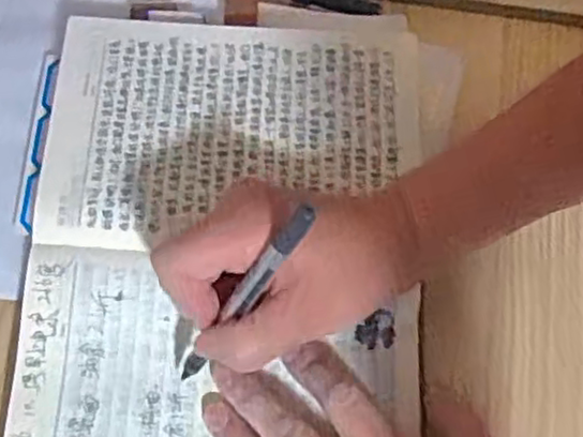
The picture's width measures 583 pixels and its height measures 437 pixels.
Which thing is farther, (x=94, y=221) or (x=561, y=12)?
(x=561, y=12)

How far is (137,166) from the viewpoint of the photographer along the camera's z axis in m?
0.396

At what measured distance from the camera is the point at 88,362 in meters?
0.373

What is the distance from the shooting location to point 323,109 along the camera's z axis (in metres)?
0.422

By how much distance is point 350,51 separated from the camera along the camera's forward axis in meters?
0.440

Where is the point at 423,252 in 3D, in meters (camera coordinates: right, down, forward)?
(0.061, 0.015, 0.354)

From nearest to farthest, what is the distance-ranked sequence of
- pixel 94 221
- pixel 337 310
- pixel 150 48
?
pixel 337 310 < pixel 94 221 < pixel 150 48

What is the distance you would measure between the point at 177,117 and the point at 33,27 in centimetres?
13.7

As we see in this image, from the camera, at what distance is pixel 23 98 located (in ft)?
1.423

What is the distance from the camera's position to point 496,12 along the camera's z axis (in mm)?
507

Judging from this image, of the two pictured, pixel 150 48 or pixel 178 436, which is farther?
pixel 150 48

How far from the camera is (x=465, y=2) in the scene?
0.505 m

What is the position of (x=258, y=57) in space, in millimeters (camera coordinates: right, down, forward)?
(-19, -94, 430)

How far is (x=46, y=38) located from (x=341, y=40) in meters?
0.188

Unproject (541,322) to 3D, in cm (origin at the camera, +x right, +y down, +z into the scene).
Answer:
(13.2, 5.5, 41.3)

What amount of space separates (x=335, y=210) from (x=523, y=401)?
14.7cm

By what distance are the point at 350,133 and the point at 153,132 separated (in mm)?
110

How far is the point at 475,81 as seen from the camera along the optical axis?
0.540 meters

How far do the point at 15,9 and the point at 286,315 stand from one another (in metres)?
0.297

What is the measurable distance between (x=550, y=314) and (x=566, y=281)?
0.067 ft

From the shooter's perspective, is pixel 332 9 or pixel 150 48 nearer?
pixel 150 48

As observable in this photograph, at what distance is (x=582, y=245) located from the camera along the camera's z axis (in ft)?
1.387

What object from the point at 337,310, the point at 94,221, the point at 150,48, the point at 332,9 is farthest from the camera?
the point at 332,9
